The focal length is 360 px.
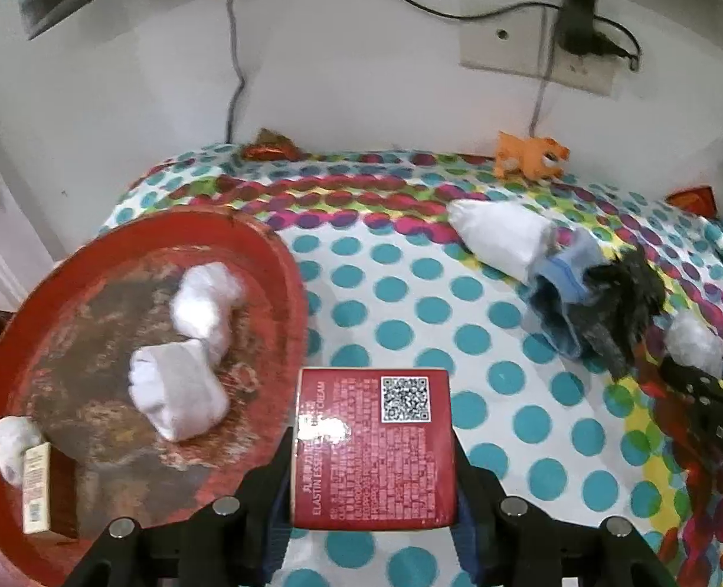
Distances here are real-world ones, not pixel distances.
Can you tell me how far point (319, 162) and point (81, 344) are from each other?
32.0 cm

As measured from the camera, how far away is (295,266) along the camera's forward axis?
227 millimetres

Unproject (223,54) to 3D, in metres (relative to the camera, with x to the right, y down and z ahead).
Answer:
(-0.166, -0.297, 0.348)

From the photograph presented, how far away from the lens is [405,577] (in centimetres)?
13.1

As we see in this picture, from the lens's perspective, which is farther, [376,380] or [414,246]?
[414,246]

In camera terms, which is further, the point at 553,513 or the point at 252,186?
the point at 252,186

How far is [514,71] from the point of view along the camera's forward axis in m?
0.308

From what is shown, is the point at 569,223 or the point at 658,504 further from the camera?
the point at 569,223

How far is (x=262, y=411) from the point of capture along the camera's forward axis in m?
0.198

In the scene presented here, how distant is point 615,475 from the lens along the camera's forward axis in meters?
0.150

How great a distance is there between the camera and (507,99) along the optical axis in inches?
13.28

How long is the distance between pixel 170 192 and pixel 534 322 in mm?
388

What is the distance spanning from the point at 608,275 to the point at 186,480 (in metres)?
0.282

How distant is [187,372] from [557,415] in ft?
0.697

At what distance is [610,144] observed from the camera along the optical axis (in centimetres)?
33.1

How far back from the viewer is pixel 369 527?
0.076m

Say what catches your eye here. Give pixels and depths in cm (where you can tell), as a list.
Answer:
- red box (376, 446): 8.6 cm
- clear bag (694, 340)
- small carton (36, 487)
- red tray (293, 287): 21.2 cm

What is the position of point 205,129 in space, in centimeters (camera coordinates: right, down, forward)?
(-21.3, -23.2, 43.1)
